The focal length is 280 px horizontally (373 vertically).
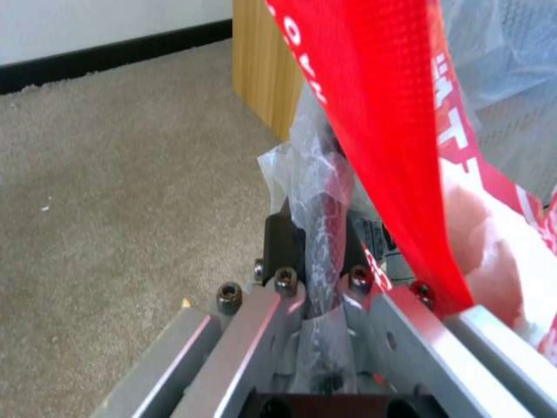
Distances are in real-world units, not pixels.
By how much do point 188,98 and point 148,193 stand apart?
11.33 inches

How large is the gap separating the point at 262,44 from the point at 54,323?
55.3 cm

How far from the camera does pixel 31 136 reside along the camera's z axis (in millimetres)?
606

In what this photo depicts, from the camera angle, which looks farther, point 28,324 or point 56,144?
point 56,144

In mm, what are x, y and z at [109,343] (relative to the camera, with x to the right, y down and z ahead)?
(-235, 138, 388)

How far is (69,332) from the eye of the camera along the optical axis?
1.278 feet

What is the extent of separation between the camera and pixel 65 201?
516 millimetres

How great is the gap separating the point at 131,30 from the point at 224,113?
0.35 metres

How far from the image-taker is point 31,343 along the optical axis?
376 mm

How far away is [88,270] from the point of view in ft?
1.46

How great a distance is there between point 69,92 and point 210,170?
43.6cm

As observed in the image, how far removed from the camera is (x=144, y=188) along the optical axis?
55.7 cm

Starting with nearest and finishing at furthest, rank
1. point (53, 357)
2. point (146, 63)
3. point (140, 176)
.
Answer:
point (53, 357) < point (140, 176) < point (146, 63)

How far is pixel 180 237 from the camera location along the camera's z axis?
50.2 cm

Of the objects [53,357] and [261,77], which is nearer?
[53,357]

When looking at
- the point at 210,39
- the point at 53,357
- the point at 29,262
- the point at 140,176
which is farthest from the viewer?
the point at 210,39

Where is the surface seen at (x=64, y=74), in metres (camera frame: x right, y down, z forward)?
(-0.567, -0.270, 0.733)

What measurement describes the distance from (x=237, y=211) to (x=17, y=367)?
1.160 feet

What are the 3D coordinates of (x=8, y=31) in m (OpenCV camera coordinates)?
(-0.632, -0.314, 0.653)

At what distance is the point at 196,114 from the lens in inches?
28.27

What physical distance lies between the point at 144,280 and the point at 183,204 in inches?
5.51

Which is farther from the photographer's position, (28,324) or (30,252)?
(30,252)

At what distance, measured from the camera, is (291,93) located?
2.030 feet
